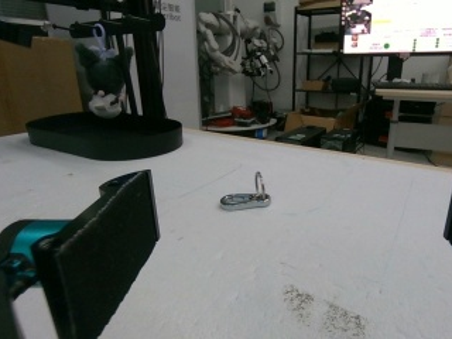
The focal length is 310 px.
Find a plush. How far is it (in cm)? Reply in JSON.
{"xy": [100, 61], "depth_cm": 51.9}
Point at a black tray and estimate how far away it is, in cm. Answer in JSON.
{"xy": [132, 140], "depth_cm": 41.7}
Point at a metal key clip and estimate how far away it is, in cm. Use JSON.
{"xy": [238, 201], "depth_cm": 29.2}
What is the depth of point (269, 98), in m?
3.568
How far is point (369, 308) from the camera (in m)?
0.173
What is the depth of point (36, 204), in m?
0.296
